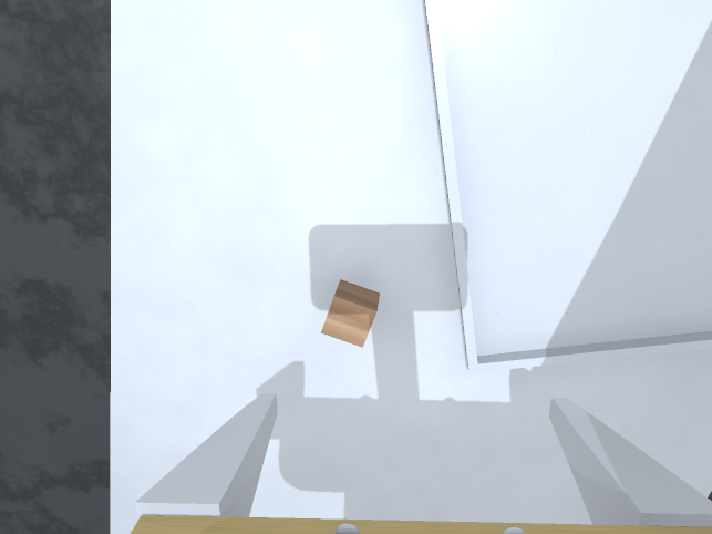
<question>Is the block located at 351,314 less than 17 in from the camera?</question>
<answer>yes</answer>
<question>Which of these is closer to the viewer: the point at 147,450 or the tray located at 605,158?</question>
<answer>the tray located at 605,158</answer>
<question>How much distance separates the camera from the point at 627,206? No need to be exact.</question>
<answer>7 in</answer>
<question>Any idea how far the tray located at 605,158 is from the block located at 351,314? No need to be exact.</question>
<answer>5 in</answer>
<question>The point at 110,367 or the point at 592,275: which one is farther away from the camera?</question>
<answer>the point at 110,367</answer>
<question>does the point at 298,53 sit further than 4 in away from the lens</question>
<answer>yes</answer>
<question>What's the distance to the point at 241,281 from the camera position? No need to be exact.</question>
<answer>9 in</answer>
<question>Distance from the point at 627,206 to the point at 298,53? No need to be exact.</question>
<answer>6 in</answer>
